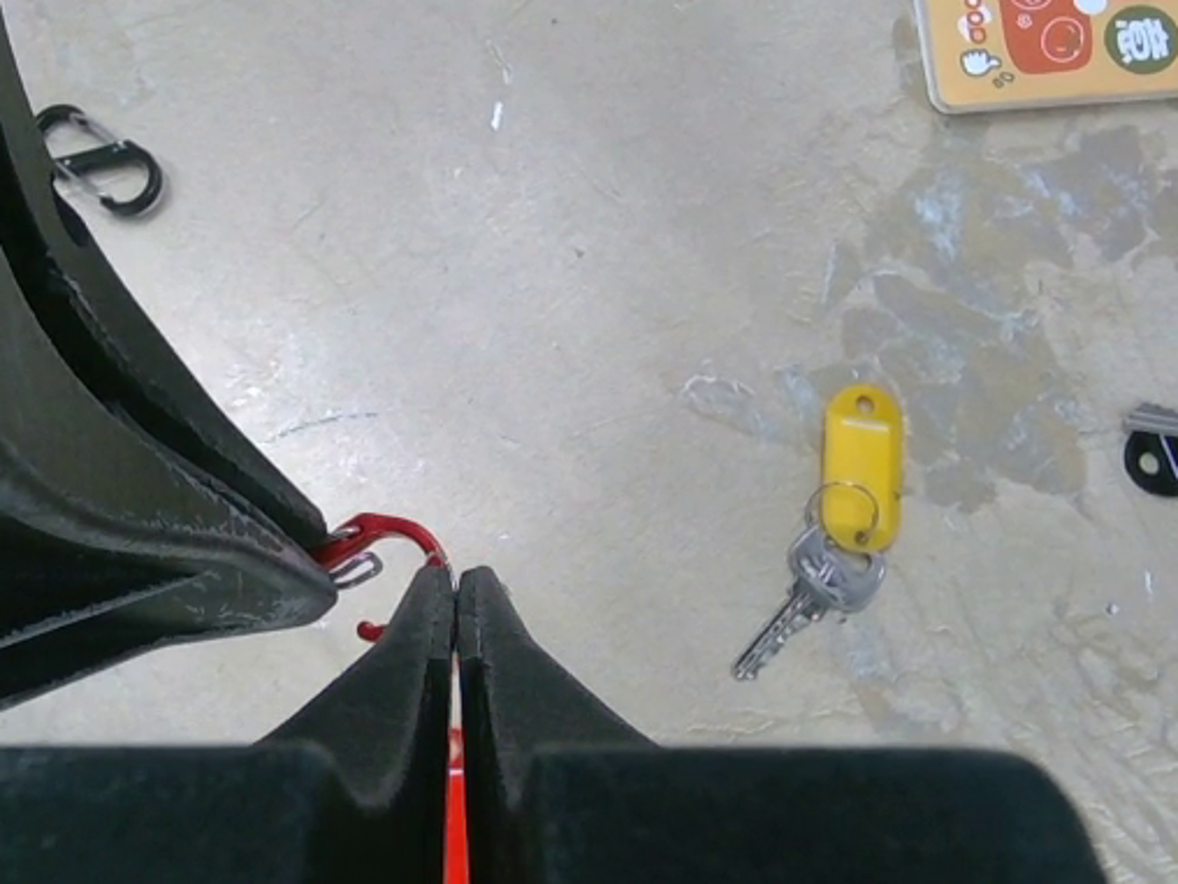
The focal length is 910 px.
Operator: To push the black clip located at (119, 151) away from the yellow-tagged key located at (861, 423), which side of the black clip located at (119, 151) does my hand go on, left or right, from the camera's view?
(A) left
(B) right
Robot: (B) right
Operator: If the wrist rolled 180 degrees so the camera is upside down, would the red clip located at (342, 555) show up to the right or left of the yellow-tagged key located at (861, 423)?
(A) left
(B) right
Robot: (B) right
Operator: Suppose the black clip located at (119, 151) leans over sideways onto the red clip located at (342, 555). Which side of the black clip located at (119, 151) should be propped, left or right, camera's view?
(A) right
(B) left
Robot: (A) right
